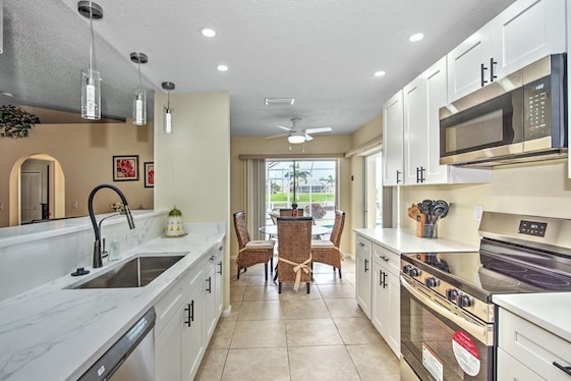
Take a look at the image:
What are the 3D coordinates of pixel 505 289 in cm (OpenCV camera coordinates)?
(101, 46, 129)

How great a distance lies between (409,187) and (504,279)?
211cm

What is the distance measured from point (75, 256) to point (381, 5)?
2.40 meters

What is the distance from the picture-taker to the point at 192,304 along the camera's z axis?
6.12ft

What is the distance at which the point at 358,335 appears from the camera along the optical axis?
2.72 metres

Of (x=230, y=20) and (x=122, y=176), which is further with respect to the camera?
(x=122, y=176)

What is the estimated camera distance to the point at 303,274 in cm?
383

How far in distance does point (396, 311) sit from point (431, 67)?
1991 mm

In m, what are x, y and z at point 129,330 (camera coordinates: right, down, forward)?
(-0.59, 0.53, 1.01)

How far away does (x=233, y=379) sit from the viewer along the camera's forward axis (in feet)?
6.79

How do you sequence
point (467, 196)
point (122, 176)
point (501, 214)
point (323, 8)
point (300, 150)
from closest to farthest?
1. point (323, 8)
2. point (501, 214)
3. point (467, 196)
4. point (122, 176)
5. point (300, 150)

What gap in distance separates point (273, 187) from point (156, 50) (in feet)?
14.0

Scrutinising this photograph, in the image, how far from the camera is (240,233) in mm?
4258

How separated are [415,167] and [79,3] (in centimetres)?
273

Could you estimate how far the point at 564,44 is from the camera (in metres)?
1.22

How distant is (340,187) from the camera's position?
5843mm

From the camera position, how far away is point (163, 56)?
222cm

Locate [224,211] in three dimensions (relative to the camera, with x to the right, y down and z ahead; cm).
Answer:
(-70, 24, 307)

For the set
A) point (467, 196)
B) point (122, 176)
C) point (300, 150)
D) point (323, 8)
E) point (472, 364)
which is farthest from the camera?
point (300, 150)

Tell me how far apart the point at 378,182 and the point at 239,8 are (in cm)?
431

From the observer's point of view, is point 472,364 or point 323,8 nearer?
point 472,364

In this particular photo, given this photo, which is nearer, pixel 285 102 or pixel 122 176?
pixel 285 102

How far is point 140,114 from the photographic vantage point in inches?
80.4
